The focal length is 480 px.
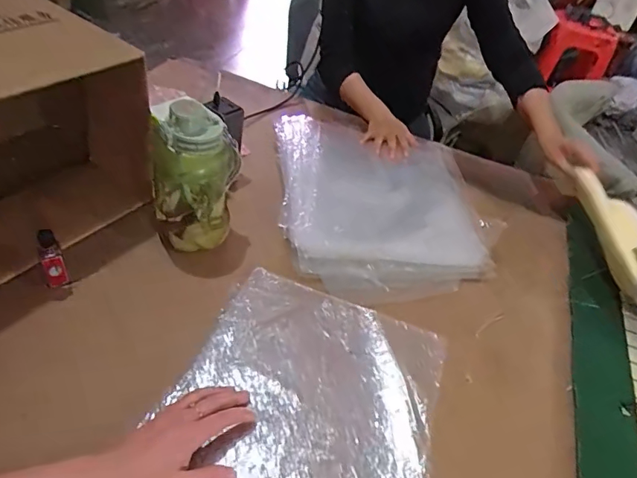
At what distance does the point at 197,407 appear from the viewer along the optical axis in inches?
20.35

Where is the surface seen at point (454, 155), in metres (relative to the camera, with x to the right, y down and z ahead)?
(0.295, -0.182, 1.041)

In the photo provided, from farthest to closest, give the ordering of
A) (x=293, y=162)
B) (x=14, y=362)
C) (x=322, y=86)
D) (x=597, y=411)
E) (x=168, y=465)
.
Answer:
(x=322, y=86) > (x=293, y=162) > (x=597, y=411) > (x=14, y=362) > (x=168, y=465)

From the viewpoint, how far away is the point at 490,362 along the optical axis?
0.668 metres

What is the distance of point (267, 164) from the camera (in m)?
0.922

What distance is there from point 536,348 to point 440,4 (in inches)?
32.34

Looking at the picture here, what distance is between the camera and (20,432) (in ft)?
1.843

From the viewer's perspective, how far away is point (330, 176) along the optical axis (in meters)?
0.853

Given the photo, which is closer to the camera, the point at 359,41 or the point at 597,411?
the point at 597,411

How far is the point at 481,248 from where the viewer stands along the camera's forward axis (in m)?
0.802

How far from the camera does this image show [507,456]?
0.585 m

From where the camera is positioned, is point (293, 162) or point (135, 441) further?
point (293, 162)

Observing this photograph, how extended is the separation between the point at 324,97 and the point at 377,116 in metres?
0.363

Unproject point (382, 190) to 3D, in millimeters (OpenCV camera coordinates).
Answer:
(113, -85, 839)

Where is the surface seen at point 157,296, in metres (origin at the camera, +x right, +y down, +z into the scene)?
(-0.222, 0.080, 0.661)

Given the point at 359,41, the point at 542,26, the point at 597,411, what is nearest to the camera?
the point at 597,411

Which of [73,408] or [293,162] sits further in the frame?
[293,162]

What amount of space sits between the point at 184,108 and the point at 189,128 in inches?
1.01

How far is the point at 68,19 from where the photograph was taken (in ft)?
2.202

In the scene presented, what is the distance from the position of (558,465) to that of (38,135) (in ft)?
2.975

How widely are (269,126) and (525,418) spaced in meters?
0.717

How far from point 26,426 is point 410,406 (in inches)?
18.10

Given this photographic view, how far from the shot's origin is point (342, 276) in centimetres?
72.8
